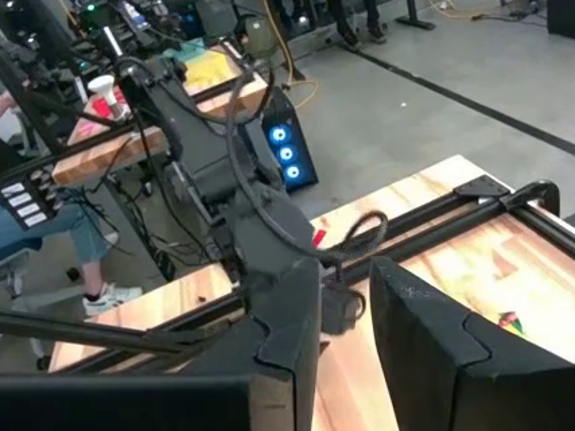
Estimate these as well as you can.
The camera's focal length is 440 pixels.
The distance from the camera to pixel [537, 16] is 3.47 metres.
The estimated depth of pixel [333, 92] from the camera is 3.61 metres.
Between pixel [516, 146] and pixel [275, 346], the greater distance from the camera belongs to pixel [516, 146].
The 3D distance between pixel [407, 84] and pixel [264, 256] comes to 3.19 metres.
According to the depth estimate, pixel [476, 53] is 3.29 metres from the camera.
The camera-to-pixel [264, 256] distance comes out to 0.36 metres.
